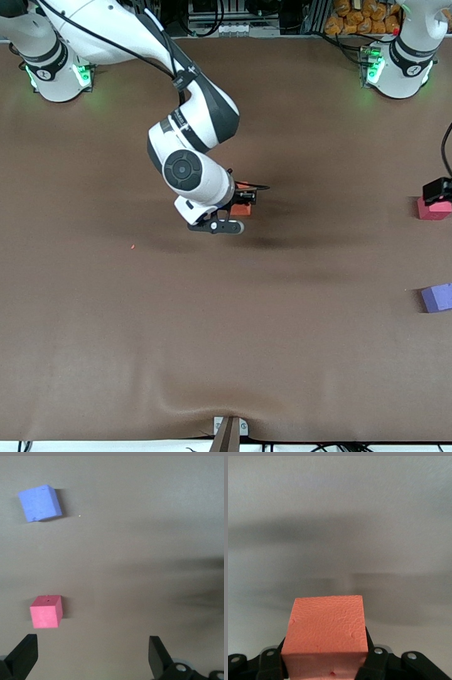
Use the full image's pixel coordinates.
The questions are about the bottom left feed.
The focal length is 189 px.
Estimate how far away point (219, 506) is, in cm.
43.2
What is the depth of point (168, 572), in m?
0.48
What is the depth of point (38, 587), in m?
0.48
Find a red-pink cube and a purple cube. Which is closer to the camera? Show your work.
Red-pink cube: at (47, 612), depth: about 44.3 cm
Purple cube: at (39, 502), depth: about 36.9 cm
Compare the depths: 36.9 < 44.3
Closer to the camera: purple cube
